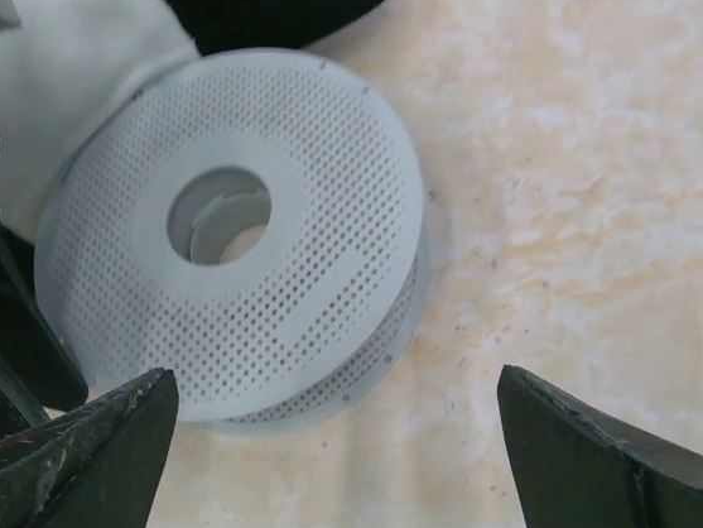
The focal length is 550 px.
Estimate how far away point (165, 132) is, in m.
0.29
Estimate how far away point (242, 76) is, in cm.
29.0
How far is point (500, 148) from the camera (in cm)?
32.4
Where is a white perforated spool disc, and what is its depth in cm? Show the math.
Location: (259, 135)
Endpoints: (81, 368), (390, 108)
Apparent size = √((390 − 81)² + (368 − 108)²) = 404 px
Physical size ≈ 19.2 cm
Distance from the camera = focal length × physical size / apparent size = 550 × 19.2 / 404 = 26.1 cm
